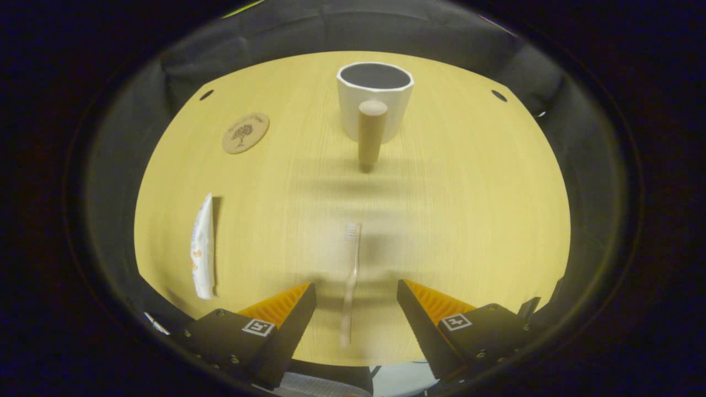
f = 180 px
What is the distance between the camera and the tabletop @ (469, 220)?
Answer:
191 mm
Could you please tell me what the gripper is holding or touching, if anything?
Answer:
Nothing; its jaws are open.
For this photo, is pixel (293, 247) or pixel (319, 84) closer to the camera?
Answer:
pixel (293, 247)
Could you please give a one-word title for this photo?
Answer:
Tabletop
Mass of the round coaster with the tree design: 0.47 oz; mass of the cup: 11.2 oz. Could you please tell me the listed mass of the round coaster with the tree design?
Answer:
0.47 oz
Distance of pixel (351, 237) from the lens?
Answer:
190 mm
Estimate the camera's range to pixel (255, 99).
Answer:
254 mm
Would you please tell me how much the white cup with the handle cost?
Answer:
I'm sorry, but I can't tell its price from the photo.
